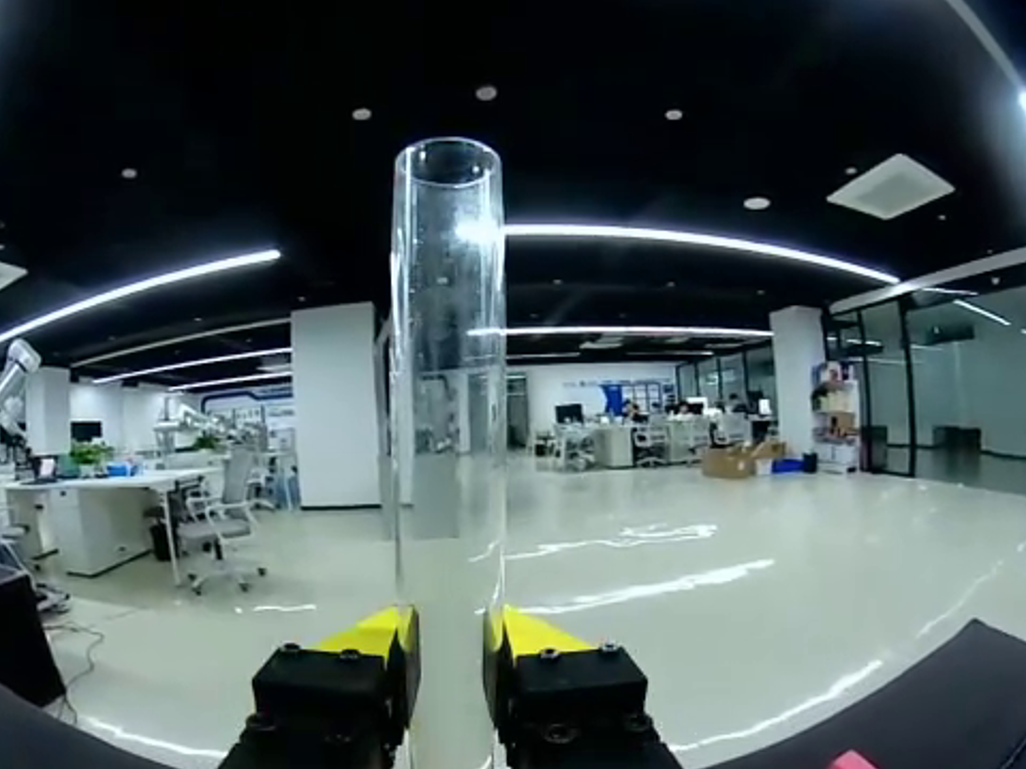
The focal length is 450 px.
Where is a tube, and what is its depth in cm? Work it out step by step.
Pixel: (445, 210)
Edge pixels: (396, 524), (503, 524)
Span in pixels = 503 - 396 = 107 px
Real span ≈ 2.1 cm
Depth = focal length * real span / span in pixels = 450 * 2.1 / 107 = 8.8 cm
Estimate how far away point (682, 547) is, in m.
2.94
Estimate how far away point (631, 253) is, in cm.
410.5
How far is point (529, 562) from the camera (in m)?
2.93
